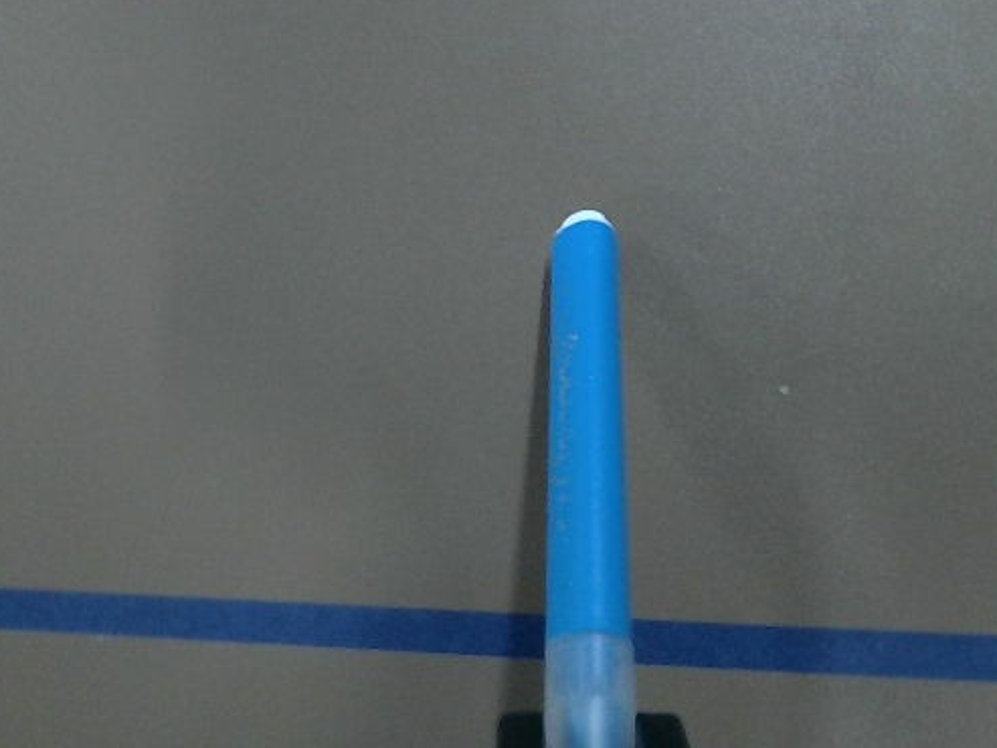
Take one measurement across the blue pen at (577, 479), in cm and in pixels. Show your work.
Actual size ≈ 1.4 cm
Opposite edges: (549, 479), (623, 479)
Size in the image = 623 - 549 = 74 px
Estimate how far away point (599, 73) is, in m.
0.233
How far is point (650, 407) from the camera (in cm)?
22.0
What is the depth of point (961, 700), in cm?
20.3
